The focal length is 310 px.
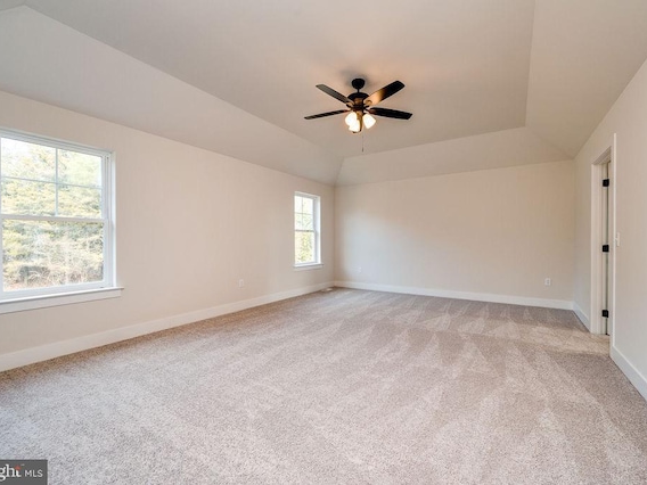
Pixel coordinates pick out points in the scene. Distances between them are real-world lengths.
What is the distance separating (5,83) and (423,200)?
19.3 ft

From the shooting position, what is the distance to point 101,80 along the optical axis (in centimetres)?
299

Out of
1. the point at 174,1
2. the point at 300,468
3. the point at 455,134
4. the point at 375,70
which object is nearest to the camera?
the point at 300,468

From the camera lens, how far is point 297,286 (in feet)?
20.6

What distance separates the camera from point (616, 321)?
2754mm

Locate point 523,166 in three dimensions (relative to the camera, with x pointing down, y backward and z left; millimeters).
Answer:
(-1302, -5163, -3451)

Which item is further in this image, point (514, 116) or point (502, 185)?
point (502, 185)

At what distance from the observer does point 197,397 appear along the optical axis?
2.28 meters

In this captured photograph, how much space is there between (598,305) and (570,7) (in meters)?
3.29

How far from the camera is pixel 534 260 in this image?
5086mm

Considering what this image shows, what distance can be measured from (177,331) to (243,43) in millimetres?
3277

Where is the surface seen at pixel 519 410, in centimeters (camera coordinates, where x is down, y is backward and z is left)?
(113, -201, -132)

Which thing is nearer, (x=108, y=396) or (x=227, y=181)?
(x=108, y=396)

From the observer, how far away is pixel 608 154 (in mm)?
3139

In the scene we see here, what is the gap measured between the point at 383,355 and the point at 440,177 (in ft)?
13.7

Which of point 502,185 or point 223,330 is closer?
point 223,330

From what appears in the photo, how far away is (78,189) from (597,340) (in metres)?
5.89

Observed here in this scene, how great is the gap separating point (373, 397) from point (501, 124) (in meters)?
4.15

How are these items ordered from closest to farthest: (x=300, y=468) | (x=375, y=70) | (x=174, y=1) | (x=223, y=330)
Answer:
(x=300, y=468)
(x=174, y=1)
(x=375, y=70)
(x=223, y=330)

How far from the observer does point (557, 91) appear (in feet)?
9.91

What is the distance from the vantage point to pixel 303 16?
90.9 inches

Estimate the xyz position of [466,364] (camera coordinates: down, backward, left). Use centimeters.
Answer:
(113, -277, -132)

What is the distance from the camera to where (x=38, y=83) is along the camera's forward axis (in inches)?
111
